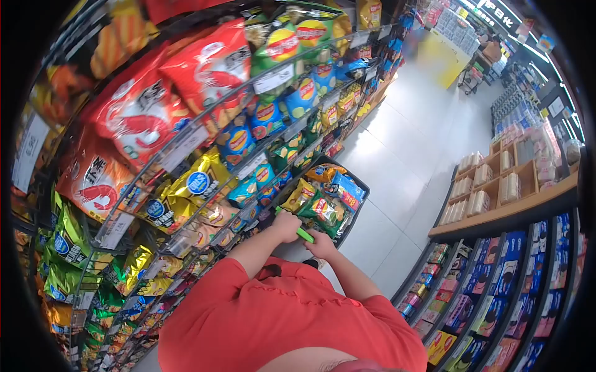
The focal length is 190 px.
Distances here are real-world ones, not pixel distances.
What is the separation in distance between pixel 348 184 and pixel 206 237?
71.2cm

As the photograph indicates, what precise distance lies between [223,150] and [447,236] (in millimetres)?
1742

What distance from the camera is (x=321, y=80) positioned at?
63.8cm

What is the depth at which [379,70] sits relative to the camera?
32.22 inches

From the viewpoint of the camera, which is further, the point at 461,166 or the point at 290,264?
the point at 461,166

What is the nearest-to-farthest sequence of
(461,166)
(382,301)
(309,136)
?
(382,301) → (309,136) → (461,166)

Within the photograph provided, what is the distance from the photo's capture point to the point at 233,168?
0.587m

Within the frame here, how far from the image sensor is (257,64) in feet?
1.046

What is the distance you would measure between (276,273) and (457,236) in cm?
152.7

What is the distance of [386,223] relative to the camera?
60.10 inches

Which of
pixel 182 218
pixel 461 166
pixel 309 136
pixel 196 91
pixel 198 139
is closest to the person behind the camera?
pixel 196 91

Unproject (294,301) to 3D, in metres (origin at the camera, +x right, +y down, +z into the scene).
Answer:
(-0.013, 0.183, 0.275)

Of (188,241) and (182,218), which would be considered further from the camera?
(188,241)

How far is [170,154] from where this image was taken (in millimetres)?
252

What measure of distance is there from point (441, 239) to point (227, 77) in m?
1.830

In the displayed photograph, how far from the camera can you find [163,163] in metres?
0.252

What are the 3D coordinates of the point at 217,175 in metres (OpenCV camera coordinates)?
(-0.212, -0.036, 0.439)

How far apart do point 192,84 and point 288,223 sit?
1.638 ft

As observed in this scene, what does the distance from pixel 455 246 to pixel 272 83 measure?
1.644 meters

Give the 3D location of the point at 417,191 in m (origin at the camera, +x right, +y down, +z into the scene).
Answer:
(1.158, 0.015, 1.673)

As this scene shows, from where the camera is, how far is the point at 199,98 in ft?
0.756

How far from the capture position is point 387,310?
34.3 cm

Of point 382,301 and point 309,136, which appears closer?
point 382,301
